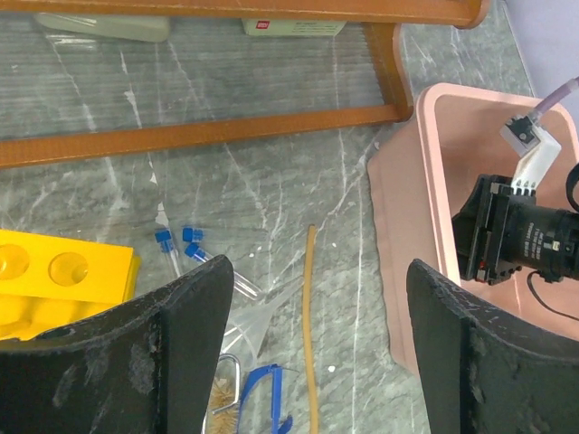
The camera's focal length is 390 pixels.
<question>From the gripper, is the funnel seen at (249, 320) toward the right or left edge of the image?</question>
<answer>left</answer>
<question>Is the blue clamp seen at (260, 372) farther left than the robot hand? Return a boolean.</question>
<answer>true</answer>
